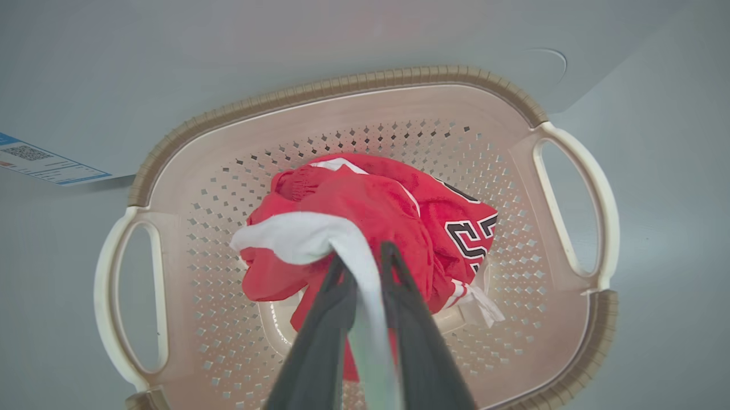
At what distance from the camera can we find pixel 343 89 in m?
0.185

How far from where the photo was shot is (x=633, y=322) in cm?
34.6

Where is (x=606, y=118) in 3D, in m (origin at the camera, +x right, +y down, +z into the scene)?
(0.346, -0.148, 0.383)

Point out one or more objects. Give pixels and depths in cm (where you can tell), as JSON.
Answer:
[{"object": "red clothes", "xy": [399, 199]}, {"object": "cream basket", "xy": [341, 85], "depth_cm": 18.3}, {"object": "blue sticker", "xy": [40, 159]}]

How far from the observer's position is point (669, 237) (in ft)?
1.248

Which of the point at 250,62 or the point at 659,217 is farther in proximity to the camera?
the point at 659,217

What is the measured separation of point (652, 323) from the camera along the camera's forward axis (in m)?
0.353

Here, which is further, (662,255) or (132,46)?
(662,255)

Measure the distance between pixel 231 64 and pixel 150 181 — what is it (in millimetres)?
92

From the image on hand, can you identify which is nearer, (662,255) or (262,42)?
(262,42)

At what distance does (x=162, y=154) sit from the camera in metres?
0.177

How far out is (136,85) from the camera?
0.161 meters

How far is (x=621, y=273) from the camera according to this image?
1.155ft

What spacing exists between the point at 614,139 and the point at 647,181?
0.081 m

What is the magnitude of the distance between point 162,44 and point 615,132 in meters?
0.529

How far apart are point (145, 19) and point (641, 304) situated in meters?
0.569

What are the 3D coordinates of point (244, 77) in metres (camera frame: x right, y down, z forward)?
(-0.080, -0.094, 0.176)

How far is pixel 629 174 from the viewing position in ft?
1.243
